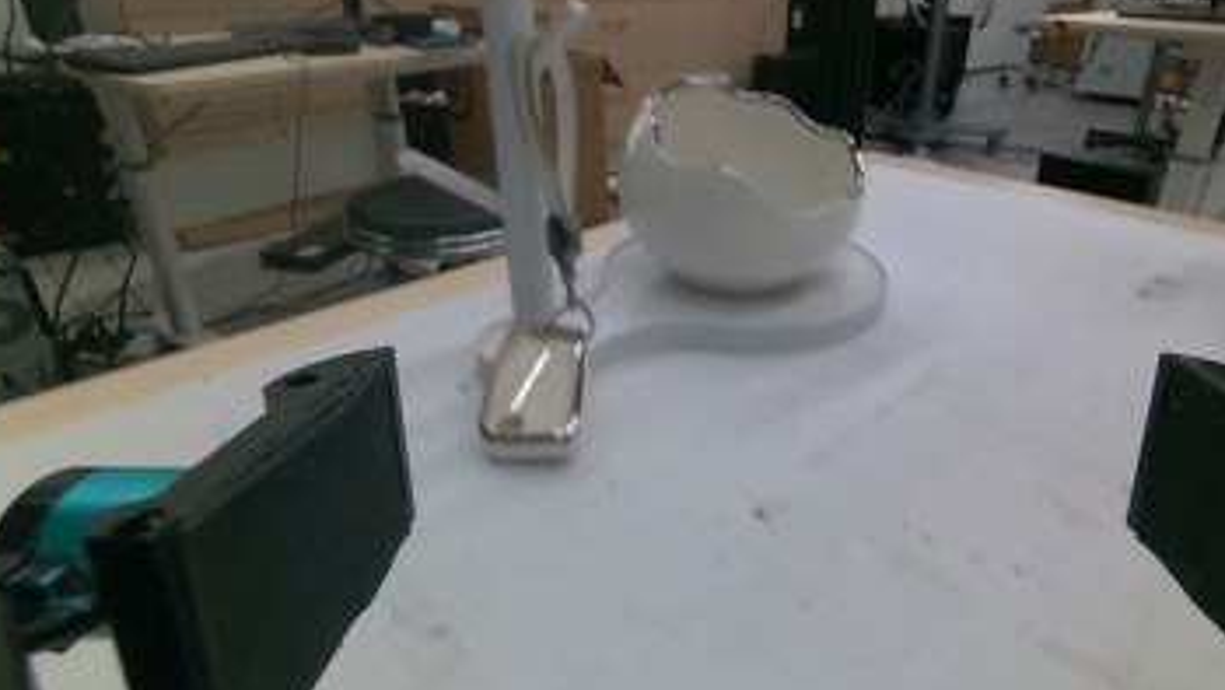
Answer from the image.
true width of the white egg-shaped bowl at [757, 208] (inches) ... 4.9
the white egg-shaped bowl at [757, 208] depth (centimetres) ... 36.7
